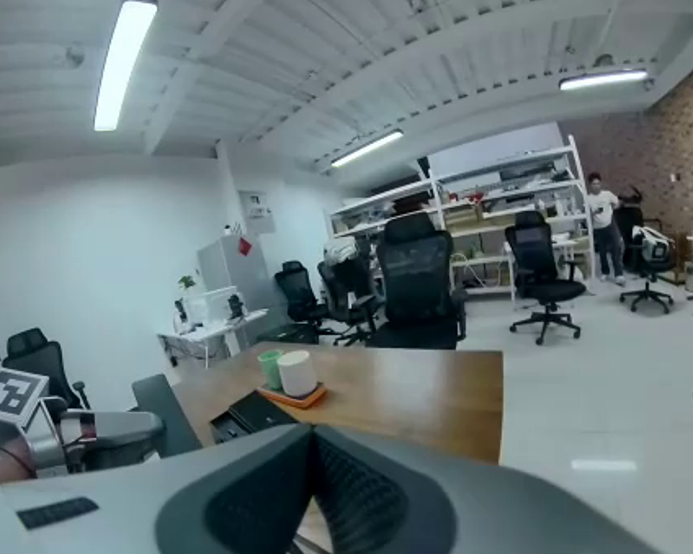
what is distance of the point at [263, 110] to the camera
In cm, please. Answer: Somewhere near 236.5 cm.
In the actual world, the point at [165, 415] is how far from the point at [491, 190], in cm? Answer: About 377.7 cm.
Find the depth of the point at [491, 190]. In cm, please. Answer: 305.3 cm from the camera.
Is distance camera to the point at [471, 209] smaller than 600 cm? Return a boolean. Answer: True
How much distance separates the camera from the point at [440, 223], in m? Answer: Roughly 3.339 m from the viewpoint.
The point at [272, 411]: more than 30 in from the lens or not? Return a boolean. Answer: False
